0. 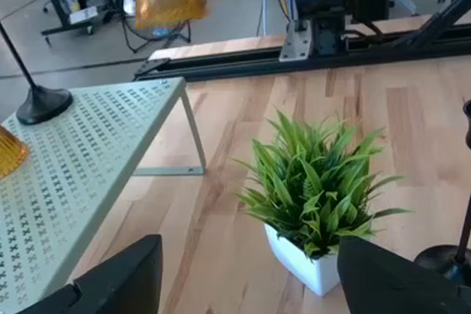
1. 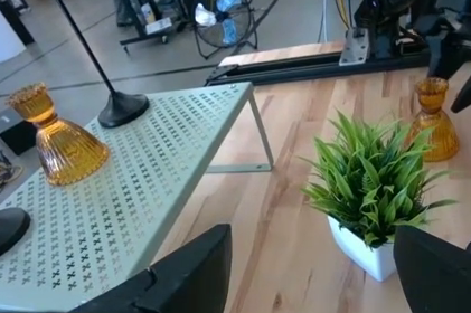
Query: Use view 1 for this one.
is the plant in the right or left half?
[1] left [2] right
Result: [2] right
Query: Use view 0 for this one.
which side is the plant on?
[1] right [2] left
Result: [1] right
